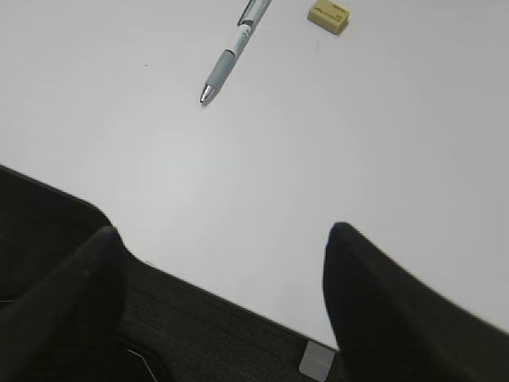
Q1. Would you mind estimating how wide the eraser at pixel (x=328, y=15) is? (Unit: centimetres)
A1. Roughly 2.4 cm.

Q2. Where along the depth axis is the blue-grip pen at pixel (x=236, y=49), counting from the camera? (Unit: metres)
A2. Roughly 0.383 m.

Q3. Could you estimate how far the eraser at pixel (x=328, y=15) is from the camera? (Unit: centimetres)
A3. Roughly 39.7 cm.

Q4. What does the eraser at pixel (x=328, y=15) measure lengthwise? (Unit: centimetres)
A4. Roughly 3.6 cm.

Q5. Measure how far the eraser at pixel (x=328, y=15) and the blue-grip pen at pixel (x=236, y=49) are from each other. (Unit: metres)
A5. Roughly 0.091 m.

